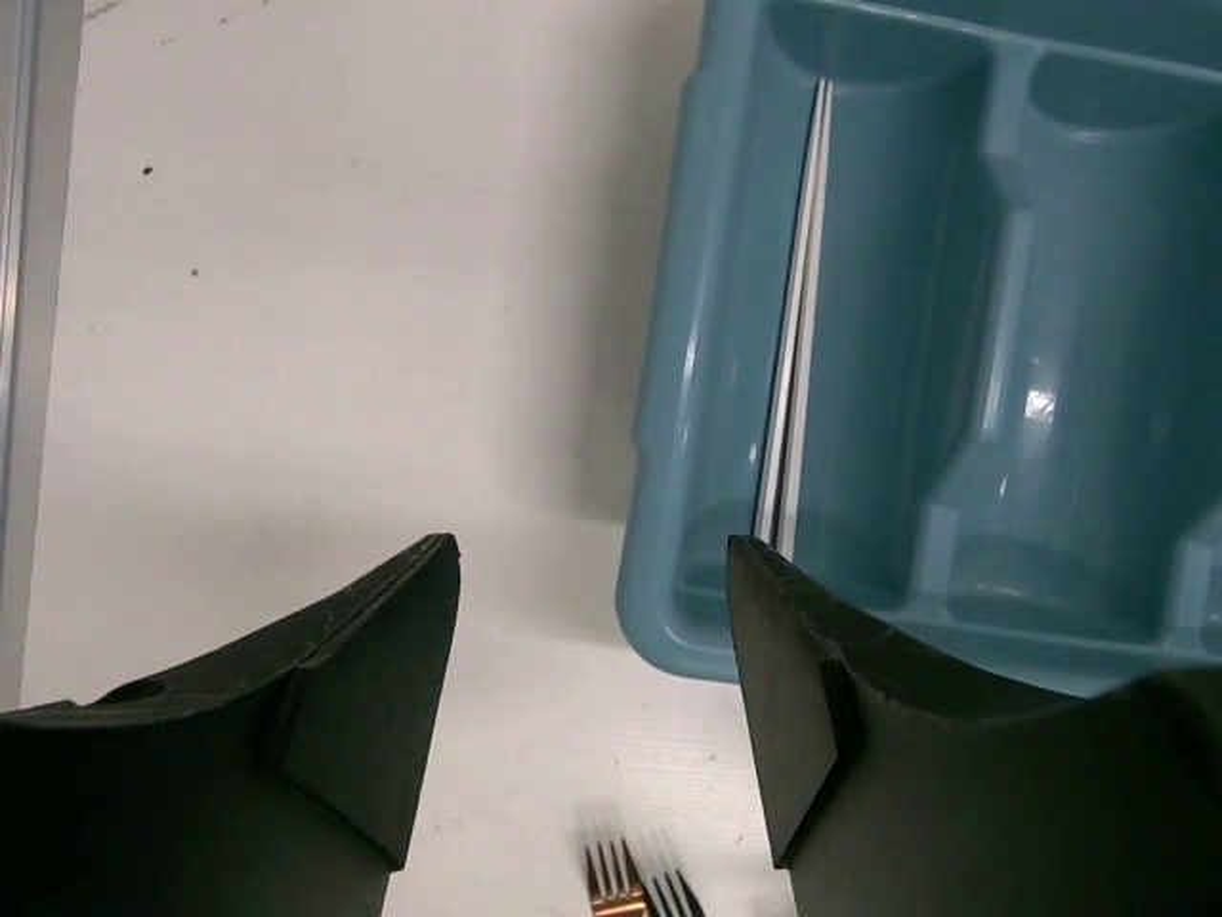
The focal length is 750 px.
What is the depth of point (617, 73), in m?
0.353
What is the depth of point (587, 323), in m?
0.357
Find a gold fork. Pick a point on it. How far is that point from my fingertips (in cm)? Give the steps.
Where the fingertips would meet: at (587, 550), depth ≈ 14.9 cm
Gold fork: at (617, 889), depth ≈ 36.7 cm
Forward = object depth − fingertip depth = 36.7 − 14.9 = 21.8 cm
Right of the fingertips ≈ 0.6 cm
Down from the fingertips ≈ 19.1 cm
Straight-line distance = √(forward² + right² + down²) = √(21.8² + 0.6² + 19.1²) = 29.0 cm
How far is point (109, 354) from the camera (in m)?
0.341
